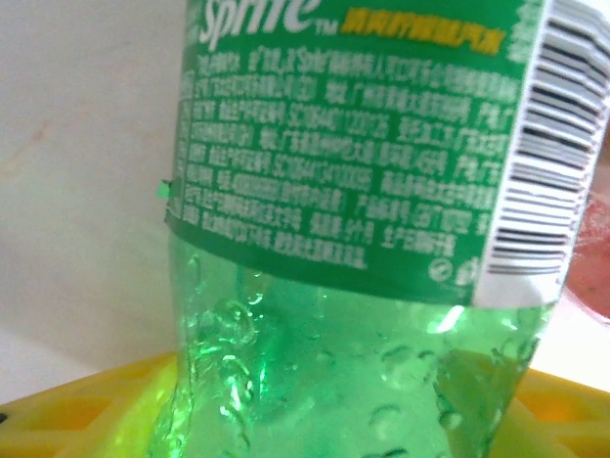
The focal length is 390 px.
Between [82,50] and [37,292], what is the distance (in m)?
0.06

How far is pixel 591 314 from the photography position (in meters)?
0.12

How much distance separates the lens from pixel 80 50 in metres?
0.08

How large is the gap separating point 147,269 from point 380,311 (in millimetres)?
62

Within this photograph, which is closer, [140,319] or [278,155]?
[278,155]

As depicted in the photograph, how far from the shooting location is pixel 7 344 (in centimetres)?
9.1

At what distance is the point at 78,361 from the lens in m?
0.10

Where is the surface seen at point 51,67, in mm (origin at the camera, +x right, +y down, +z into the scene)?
(-53, -34, 80)

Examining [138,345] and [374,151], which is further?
[138,345]

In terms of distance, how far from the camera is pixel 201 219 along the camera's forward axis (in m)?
0.06

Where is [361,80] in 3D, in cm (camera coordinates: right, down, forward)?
(0.7, -1.9, 4.9)

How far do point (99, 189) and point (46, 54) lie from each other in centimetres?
2.9

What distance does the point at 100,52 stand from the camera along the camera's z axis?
0.08m

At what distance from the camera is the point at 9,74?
0.08 metres

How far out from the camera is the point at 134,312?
9.5cm

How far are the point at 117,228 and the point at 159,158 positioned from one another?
19mm

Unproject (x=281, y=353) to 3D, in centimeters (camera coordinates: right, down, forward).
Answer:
(-0.4, 2.0, 6.0)

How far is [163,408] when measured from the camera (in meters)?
0.08

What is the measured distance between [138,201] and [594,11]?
0.09 metres

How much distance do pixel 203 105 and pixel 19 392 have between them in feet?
0.29

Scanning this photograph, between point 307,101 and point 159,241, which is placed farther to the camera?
point 159,241
